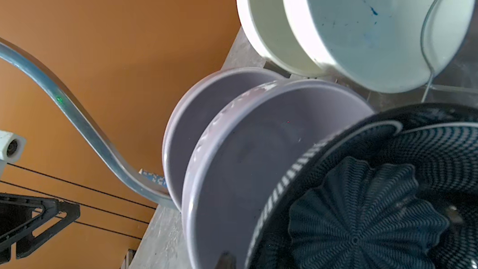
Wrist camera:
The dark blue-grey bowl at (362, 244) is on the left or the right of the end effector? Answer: Right, no doubt.
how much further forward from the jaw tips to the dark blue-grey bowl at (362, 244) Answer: About 25 millimeters along the axis.
